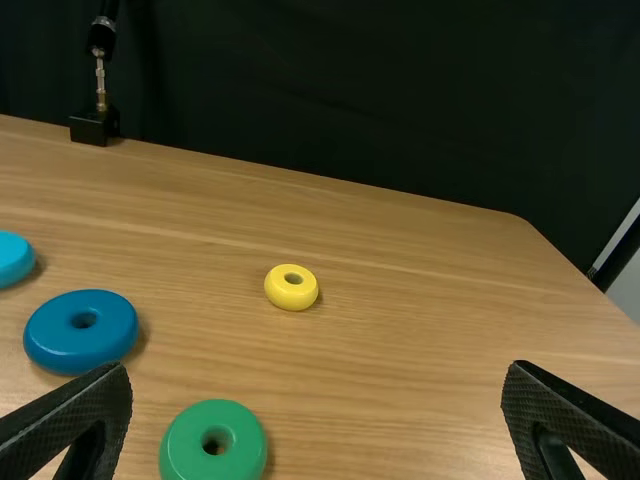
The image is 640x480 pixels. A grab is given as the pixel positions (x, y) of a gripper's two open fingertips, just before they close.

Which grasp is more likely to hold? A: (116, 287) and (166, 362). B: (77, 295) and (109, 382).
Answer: B

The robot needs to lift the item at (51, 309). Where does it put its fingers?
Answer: [[4, 352], [152, 324]]

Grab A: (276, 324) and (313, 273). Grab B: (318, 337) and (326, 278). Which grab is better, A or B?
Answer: A

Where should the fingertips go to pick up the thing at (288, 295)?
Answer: [[252, 283], [326, 302]]

